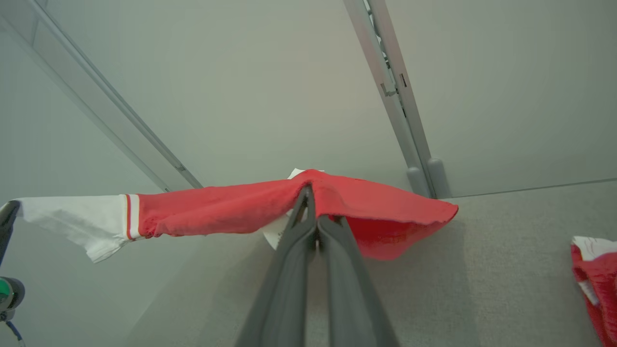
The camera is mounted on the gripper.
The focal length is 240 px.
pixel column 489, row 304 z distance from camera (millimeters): 243
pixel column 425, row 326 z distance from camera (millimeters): 253
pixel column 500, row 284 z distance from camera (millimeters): 254
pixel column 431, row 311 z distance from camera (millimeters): 263
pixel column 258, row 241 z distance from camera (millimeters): 524
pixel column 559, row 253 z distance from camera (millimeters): 250
